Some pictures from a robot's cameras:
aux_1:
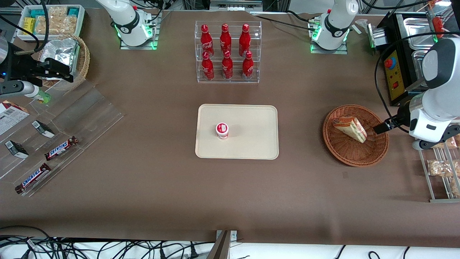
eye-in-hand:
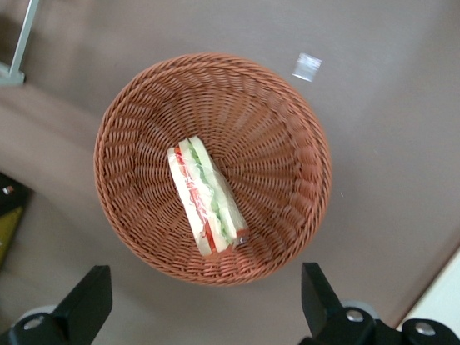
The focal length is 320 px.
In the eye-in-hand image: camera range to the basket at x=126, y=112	40.1 cm
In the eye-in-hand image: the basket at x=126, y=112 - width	29.1 cm
